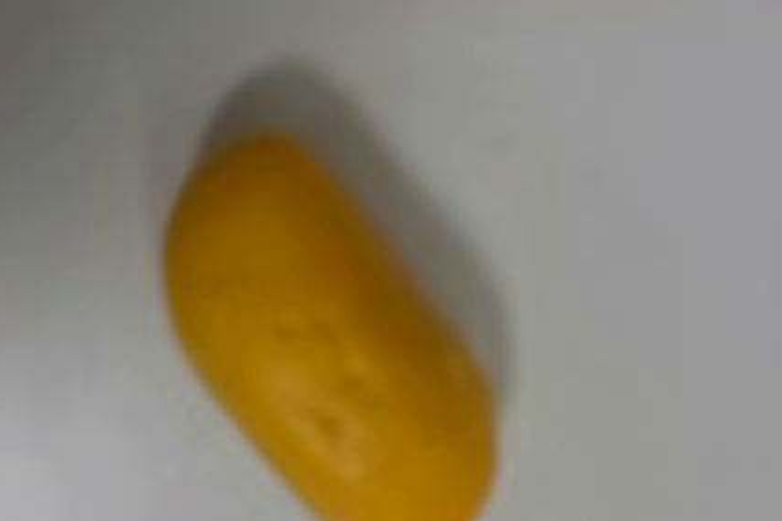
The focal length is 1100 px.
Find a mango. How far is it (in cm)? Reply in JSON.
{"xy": [311, 332], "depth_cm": 24.3}
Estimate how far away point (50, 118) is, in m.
0.273
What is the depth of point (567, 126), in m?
0.286
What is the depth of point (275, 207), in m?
0.246
